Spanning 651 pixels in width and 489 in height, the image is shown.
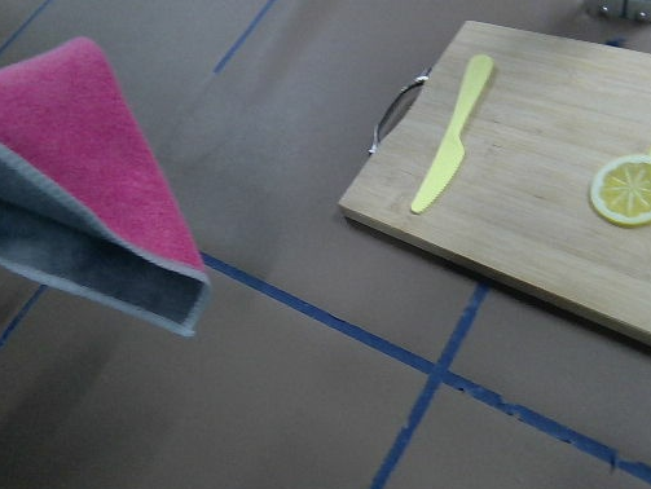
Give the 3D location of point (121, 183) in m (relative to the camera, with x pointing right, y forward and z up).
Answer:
(-0.119, 0.350, 0.036)

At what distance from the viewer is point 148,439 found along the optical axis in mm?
484

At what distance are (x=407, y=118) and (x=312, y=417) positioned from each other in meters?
0.283

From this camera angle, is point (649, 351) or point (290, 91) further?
point (290, 91)

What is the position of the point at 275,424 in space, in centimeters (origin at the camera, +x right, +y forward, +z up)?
(-3.9, 45.6, -13.9)

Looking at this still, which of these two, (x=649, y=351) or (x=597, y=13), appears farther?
(x=597, y=13)

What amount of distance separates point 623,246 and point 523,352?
0.343 ft

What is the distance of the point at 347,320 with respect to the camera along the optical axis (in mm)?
484

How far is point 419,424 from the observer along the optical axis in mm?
422

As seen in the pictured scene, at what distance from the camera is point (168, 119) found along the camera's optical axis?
69.2cm

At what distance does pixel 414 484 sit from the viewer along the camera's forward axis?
40.2cm

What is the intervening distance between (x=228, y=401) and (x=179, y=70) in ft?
1.425

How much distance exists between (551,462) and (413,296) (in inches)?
6.18

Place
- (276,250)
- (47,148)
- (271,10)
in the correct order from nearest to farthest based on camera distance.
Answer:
(47,148)
(276,250)
(271,10)

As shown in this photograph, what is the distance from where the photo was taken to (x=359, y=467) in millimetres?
419

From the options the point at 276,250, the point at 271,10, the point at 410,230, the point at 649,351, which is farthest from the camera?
the point at 271,10

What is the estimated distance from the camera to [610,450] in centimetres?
37.6

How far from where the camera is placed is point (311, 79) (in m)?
0.650

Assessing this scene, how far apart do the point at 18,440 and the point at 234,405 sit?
0.684 ft

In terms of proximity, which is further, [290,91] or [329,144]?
[290,91]

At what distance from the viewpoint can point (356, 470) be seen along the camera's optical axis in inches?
16.50

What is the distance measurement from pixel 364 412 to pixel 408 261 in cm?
12.9

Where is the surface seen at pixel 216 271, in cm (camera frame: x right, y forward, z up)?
(-10.1, 55.4, -2.5)
